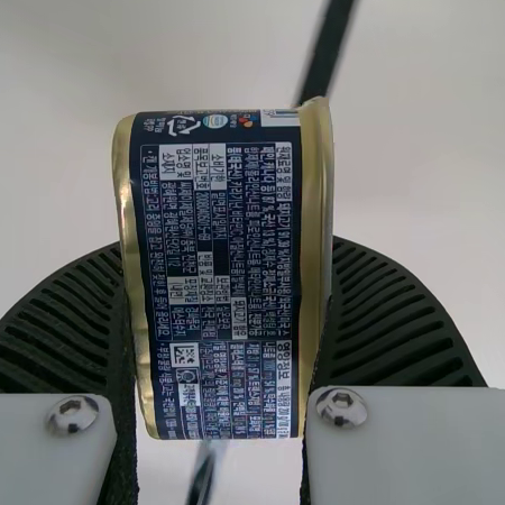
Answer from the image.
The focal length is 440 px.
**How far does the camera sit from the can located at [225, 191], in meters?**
I'd say 0.092 meters.

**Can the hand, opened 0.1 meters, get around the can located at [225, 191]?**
yes

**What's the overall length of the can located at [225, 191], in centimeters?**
I'd put the can located at [225, 191] at 7.8 centimeters.

